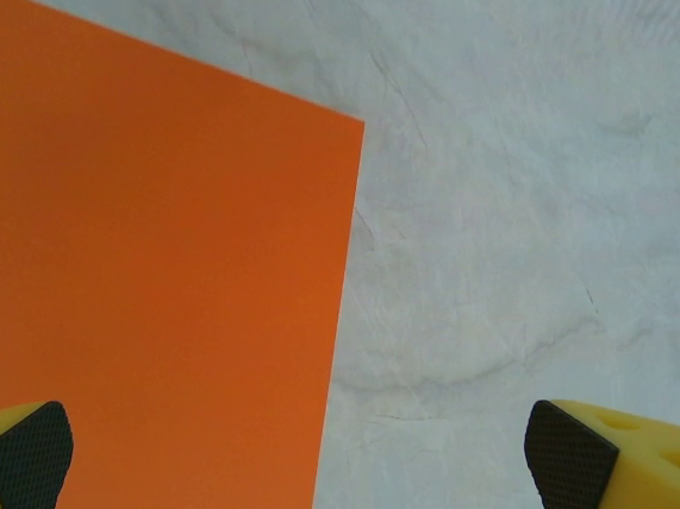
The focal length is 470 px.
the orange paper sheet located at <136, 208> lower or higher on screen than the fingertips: higher
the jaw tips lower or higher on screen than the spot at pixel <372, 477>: higher
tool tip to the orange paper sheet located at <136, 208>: 10 centimeters
